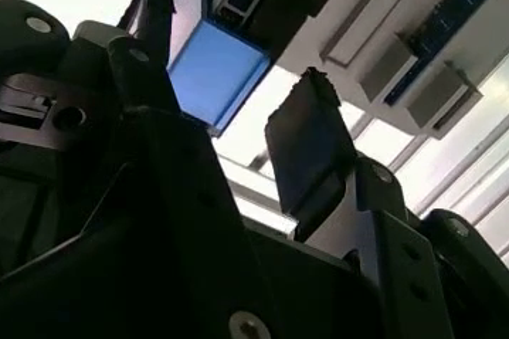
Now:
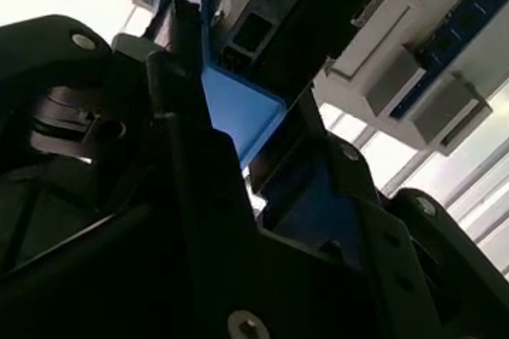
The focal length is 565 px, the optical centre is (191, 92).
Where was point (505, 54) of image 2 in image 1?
[496, 39]
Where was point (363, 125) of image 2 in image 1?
[361, 112]
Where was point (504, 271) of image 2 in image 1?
[502, 251]
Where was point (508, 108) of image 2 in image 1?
[501, 91]
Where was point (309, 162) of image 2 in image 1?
moved
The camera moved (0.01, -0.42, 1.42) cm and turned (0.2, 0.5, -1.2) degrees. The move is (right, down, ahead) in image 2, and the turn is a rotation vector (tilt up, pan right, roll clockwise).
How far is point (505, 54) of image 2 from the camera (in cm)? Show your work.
Same point in image 1: (496, 39)
Lens distortion: small
With the camera's turn undone = (496, 39) rotated by (-0.2, -0.5, 1.2) degrees = (491, 48)
Shift in x = 491 - 505 = -14 px
Pixels from centre = 491 - 191 = 300 px
Depth = (focal length * move right - pixels from centre * move ahead) / shift = (565 * 0.01 - 300 * 1.42) / (-14) = (5.65 - 426) / (-14) = -420.35 / (-14) = 30.0 cm
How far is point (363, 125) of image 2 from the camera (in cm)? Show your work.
Same point in image 1: (361, 112)
Lens distortion: small
With the camera's turn undone = (361, 112) rotated by (-0.2, -0.5, 1.2) degrees = (355, 117)
Shift in x = 355 - 363 = -8 px, too small to triangulate
Depth: about 33.0 cm
